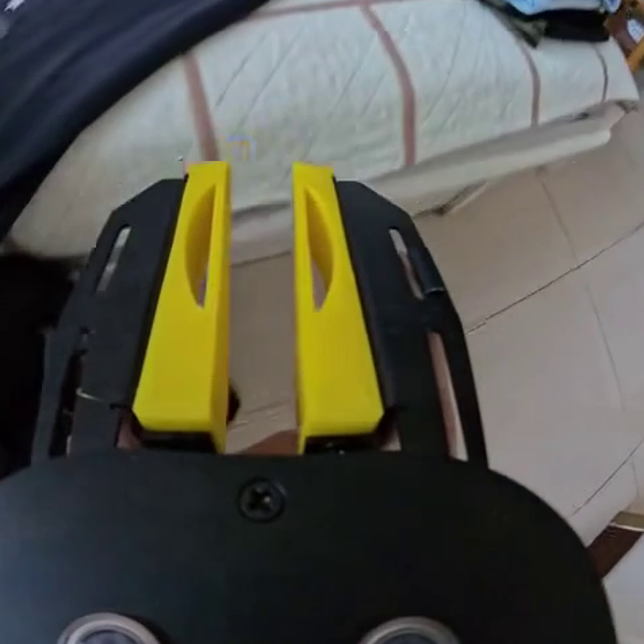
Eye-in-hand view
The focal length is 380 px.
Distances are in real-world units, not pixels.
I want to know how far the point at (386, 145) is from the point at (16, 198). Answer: 30.0 cm
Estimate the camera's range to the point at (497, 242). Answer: 95.5 cm
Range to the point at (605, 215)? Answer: 110.3 cm
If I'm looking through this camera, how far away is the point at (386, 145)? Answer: 30.5 cm
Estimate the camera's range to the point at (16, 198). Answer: 19.5 cm
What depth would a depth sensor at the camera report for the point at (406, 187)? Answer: 37.2 cm
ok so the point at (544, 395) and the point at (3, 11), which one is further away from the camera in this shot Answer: the point at (544, 395)
